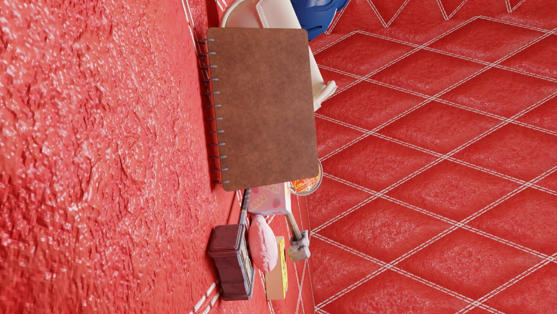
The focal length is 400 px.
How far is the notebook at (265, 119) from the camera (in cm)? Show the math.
Endpoints: (250, 27), (265, 186)
Physical size ≈ 23.2 cm
Size in pixels = √((265 - 250)² + (186 - 27)²) = 160 px
Distance = focal length × physical size / size in pixels = 400 × 23.2 / 160 = 58.0 cm
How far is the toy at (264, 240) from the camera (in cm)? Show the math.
Endpoints: (257, 214), (267, 272)
Physical size ≈ 11.4 cm
Size in pixels = √((267 - 257)² + (272 - 214)²) = 59 px
Distance = focal length × physical size / size in pixels = 400 × 11.4 / 59 = 77.3 cm
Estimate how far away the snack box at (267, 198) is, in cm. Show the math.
Endpoints: (249, 198), (290, 198)
Physical size ≈ 8.5 cm
Size in pixels = 290 - 249 = 41 px
Distance = focal length × physical size / size in pixels = 400 × 8.5 / 41 = 82.9 cm
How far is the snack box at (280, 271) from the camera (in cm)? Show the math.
Endpoints: (275, 236), (279, 299)
Physical size ≈ 14.9 cm
Size in pixels = √((279 - 275)² + (299 - 236)²) = 63 px
Distance = focal length × physical size / size in pixels = 400 × 14.9 / 63 = 94.6 cm
